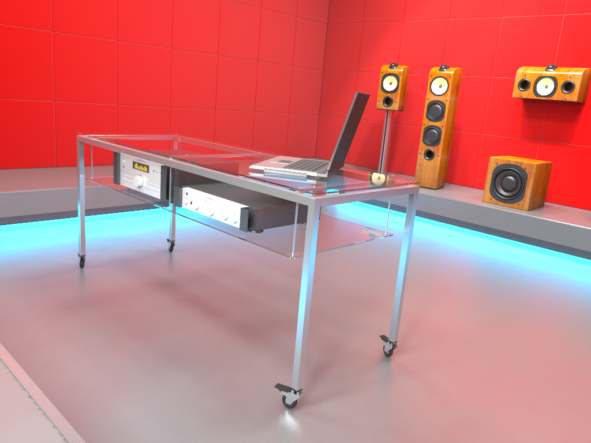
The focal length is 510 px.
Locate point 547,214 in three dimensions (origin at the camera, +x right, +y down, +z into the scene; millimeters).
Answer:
(1870, -54, 3798)

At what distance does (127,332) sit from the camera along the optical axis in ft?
6.54

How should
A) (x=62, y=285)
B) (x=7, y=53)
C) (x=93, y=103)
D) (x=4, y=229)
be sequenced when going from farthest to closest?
(x=93, y=103), (x=7, y=53), (x=4, y=229), (x=62, y=285)

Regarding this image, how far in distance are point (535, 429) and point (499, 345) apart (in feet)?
1.90

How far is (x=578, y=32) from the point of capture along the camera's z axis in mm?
4022

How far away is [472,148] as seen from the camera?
4731mm

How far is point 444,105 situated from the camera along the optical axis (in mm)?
4299

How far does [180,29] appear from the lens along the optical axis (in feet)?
14.7

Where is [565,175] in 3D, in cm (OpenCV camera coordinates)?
(222, -38, 421)

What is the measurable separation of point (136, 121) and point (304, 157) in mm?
2173

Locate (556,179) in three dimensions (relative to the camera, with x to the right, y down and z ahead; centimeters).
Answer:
(217, -35, 425)

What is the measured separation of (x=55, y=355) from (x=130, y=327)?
31cm

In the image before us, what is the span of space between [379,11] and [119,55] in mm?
2674

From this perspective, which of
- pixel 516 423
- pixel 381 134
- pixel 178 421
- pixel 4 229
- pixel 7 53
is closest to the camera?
pixel 178 421

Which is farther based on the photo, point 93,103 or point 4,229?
point 93,103

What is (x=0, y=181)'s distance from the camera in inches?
130

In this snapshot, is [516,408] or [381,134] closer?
[516,408]

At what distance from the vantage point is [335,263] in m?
3.04

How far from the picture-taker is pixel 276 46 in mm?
5286

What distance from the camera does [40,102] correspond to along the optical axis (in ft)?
12.4

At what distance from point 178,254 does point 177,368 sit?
126cm

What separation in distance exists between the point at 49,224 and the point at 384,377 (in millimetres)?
2489

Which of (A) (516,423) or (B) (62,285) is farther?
(B) (62,285)
